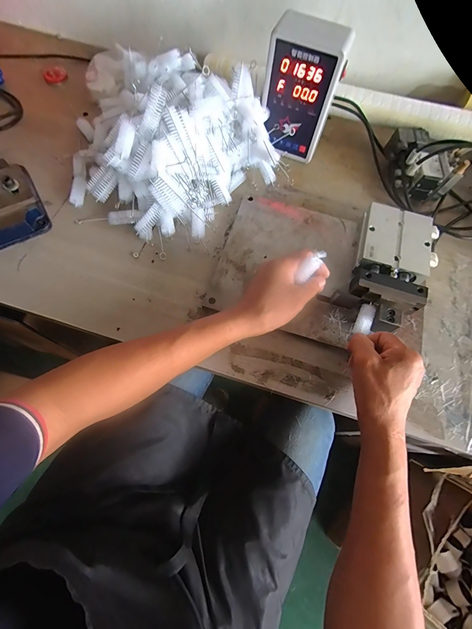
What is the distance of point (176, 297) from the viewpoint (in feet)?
1.442

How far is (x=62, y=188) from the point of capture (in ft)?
1.648

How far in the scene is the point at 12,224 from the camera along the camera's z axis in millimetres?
439

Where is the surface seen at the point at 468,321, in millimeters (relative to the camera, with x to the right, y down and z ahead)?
(355, 12, 451)

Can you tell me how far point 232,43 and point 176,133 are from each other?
0.386 m

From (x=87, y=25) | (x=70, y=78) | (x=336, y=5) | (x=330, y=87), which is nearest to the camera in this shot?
(x=330, y=87)

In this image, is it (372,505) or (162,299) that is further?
(162,299)

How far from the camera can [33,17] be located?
2.350ft

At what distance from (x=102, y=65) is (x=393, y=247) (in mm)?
666

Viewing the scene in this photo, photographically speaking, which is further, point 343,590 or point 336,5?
point 336,5

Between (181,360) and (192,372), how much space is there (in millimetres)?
193

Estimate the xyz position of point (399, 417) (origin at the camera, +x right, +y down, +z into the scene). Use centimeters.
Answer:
(16.9, 10.7, 30.3)

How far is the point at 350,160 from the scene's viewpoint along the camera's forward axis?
0.580m

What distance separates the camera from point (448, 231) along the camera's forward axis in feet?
1.632

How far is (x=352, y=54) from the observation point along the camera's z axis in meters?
0.556

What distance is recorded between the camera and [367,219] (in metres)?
0.457

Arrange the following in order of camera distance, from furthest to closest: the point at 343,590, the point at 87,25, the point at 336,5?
1. the point at 87,25
2. the point at 336,5
3. the point at 343,590

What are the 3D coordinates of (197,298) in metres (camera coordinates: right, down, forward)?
(-0.058, -0.023, 0.439)

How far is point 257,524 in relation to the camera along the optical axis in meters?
0.424

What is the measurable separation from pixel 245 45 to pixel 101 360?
0.708 m

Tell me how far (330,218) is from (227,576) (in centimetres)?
55.6

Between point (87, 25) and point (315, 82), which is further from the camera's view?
point (87, 25)

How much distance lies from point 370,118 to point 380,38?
0.128m
